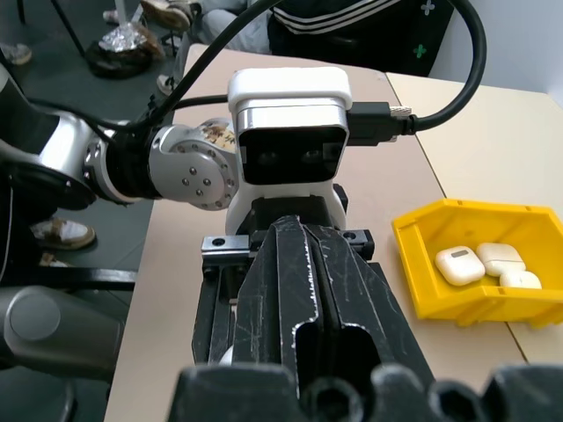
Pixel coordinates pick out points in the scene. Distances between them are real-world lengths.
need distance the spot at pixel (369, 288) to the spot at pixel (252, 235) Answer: 8.3 cm
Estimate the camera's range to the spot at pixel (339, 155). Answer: 13.5 cm
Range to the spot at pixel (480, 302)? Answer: 31.3 cm
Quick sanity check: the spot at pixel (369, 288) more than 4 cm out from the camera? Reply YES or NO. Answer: YES
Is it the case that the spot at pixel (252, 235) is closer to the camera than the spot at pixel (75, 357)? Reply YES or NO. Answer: YES
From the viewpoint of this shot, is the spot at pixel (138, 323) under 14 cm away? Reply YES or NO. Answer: NO
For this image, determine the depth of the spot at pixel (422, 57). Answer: 101.9 cm
